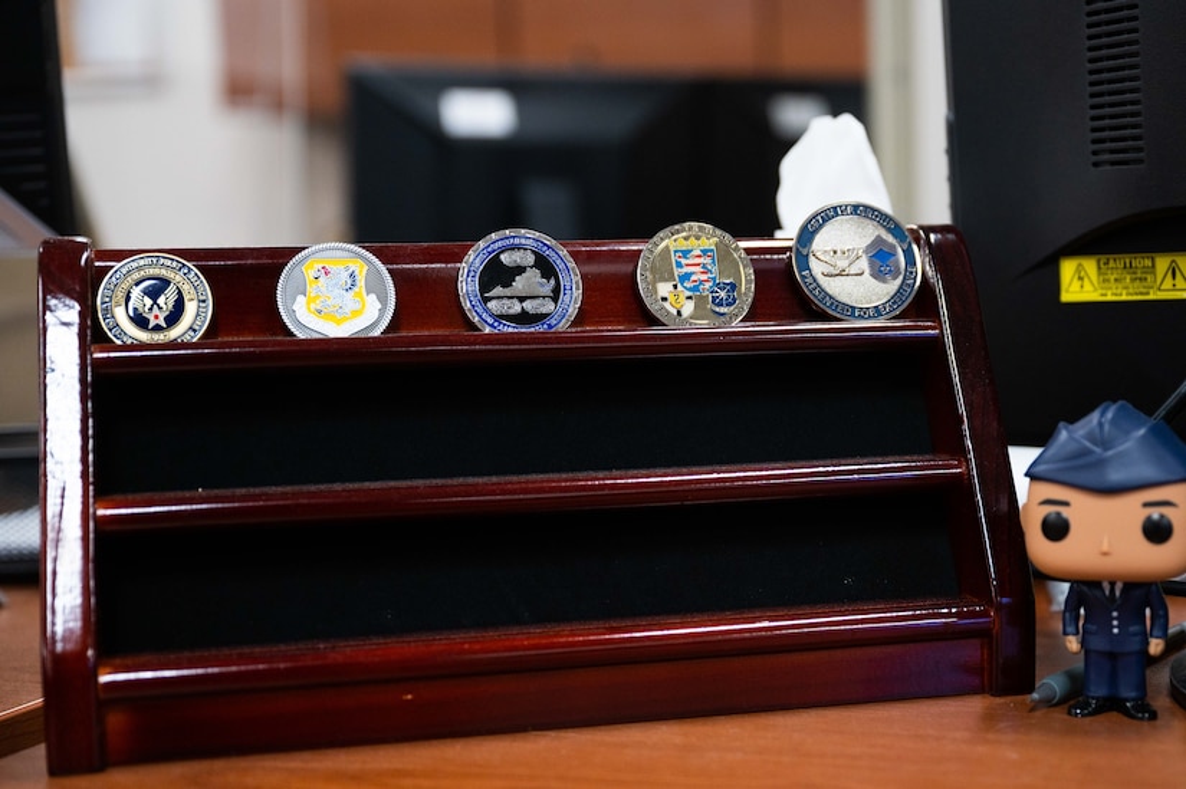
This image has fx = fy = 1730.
Tell me how wide the white tissue is. Answer: about 5.3 centimeters
Can u tell how long the mahogany display stand is Answer: about 32.5 centimeters
Between the mahogany display stand and the white tissue, which is nearer the lens? Answer: the mahogany display stand
